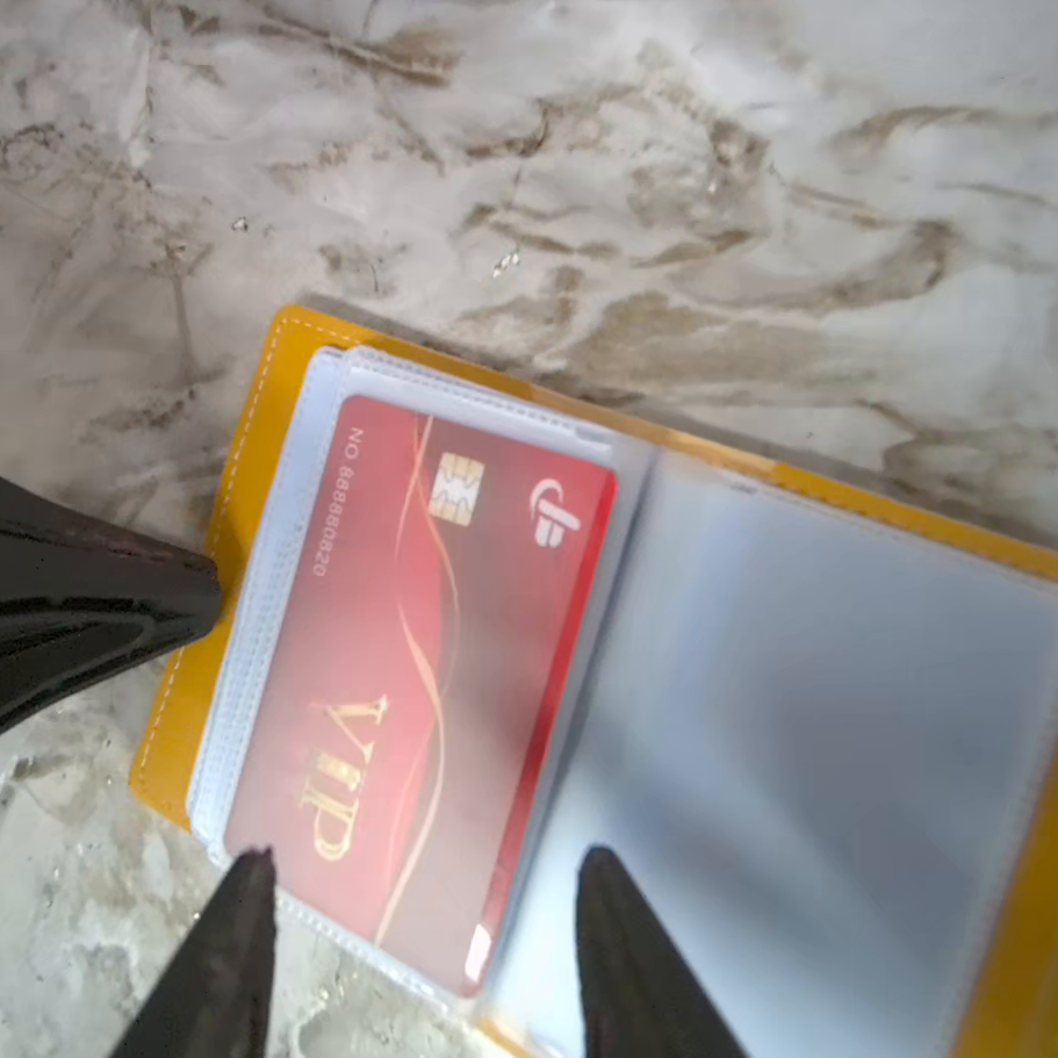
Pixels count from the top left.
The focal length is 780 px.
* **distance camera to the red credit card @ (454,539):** 5 in.
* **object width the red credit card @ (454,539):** 2 in.
